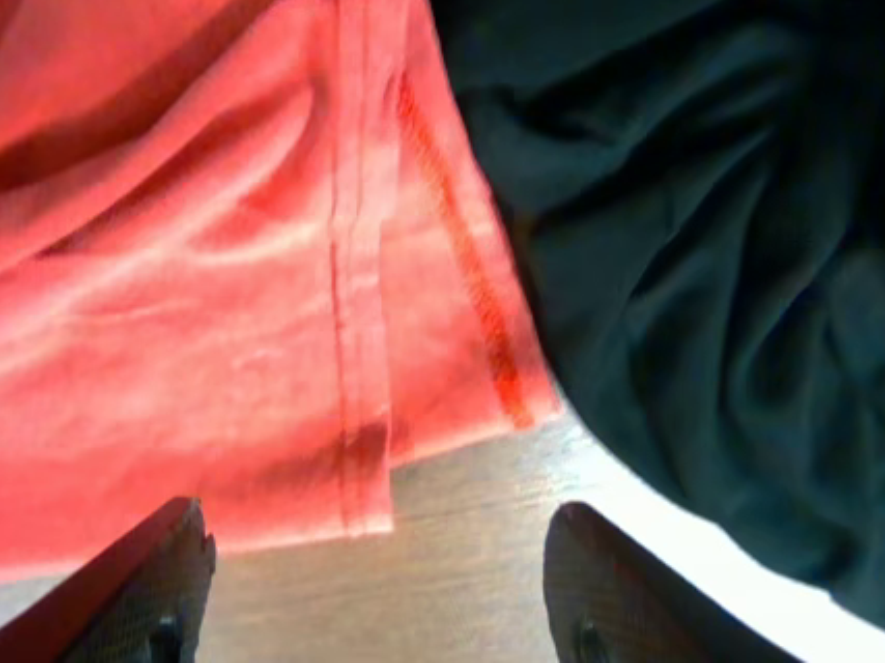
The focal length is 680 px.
Query: distance from fingertips to the cloth at <117, 272> (millimeters)? Just the number.
Result: 121
Query: How far forward must the end effector still travel before its fingertips come level with the fabric at <747, 85> (millimeters)? Just the number.
Result: 95
Query: In image terms, is the fabric at <747, 85> left of the end effector? Return a boolean.
Result: False
